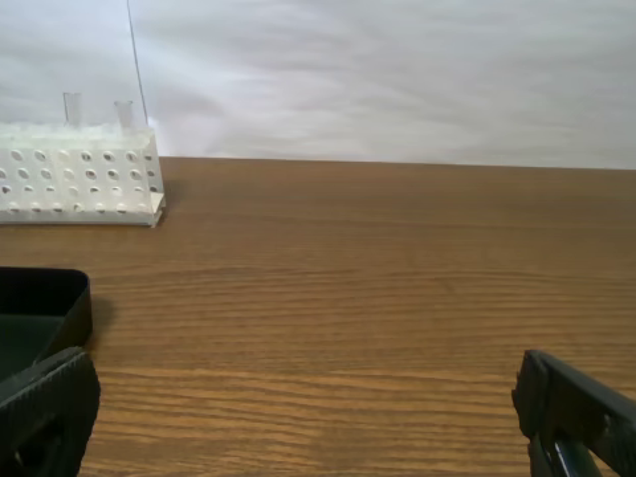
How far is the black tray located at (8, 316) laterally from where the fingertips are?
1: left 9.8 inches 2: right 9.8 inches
1
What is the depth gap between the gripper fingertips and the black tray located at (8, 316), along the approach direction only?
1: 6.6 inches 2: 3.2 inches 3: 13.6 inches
1
